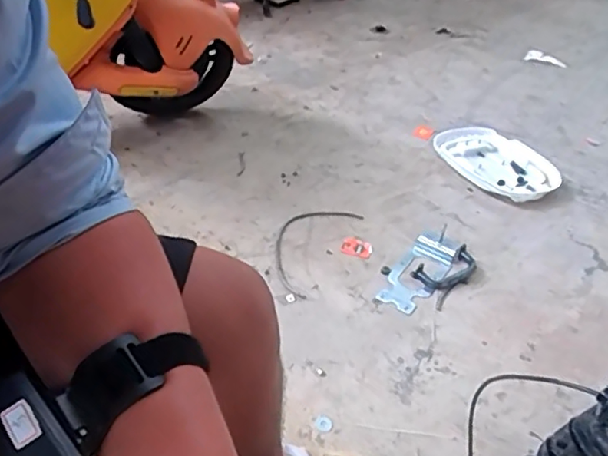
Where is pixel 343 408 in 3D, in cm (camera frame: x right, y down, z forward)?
(6.8, 31.0, 94.1)

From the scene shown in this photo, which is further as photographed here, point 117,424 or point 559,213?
point 559,213

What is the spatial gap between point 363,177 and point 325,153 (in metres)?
0.136

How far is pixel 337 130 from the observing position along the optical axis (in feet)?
5.486

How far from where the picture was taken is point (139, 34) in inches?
53.22

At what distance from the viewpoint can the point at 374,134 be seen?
1.681m

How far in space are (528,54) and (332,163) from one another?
1361 millimetres

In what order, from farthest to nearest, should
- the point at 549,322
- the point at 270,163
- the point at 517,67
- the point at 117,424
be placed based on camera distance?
the point at 517,67 > the point at 270,163 > the point at 549,322 > the point at 117,424

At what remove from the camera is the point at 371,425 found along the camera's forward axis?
0.921 m

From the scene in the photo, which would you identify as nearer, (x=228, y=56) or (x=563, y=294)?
(x=563, y=294)

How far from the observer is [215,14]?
4.650ft

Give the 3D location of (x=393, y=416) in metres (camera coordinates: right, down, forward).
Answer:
(0.152, 0.320, 0.933)

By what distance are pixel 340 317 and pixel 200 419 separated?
2.718ft

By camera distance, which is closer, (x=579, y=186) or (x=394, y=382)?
(x=394, y=382)

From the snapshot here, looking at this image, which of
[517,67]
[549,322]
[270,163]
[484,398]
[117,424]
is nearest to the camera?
[117,424]

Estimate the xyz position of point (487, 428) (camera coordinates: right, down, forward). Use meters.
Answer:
(0.314, 0.344, 0.941)

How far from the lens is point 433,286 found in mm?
1192

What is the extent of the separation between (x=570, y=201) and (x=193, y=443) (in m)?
1.529

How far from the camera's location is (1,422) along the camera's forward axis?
0.279 meters

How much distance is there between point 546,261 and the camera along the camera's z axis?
128.9cm

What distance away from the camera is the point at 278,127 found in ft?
5.450

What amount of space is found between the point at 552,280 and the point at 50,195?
1198 millimetres

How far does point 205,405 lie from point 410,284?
3.104 ft
